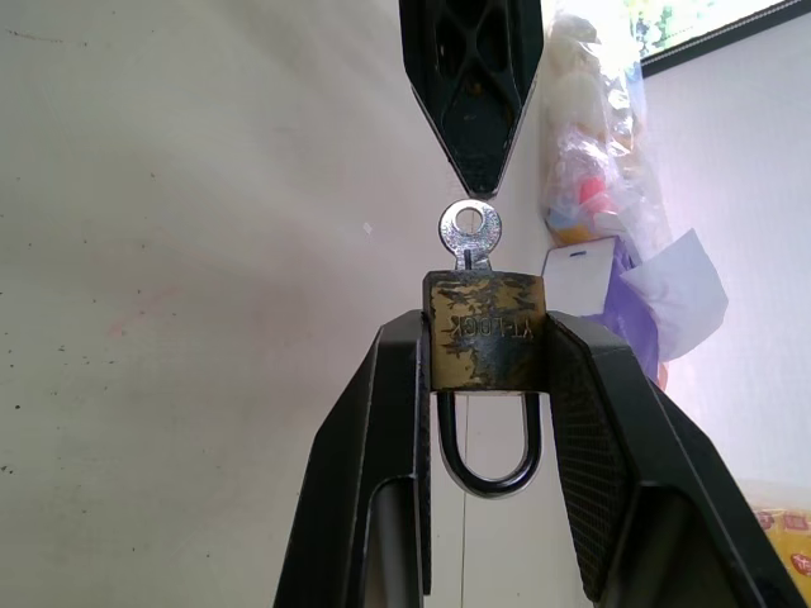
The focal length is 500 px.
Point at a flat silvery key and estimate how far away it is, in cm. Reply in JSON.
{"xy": [469, 233], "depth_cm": 10.9}
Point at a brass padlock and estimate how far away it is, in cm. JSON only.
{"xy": [488, 332], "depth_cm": 9.3}
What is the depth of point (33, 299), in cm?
12.2
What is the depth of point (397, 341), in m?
0.085
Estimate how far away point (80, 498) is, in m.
0.123
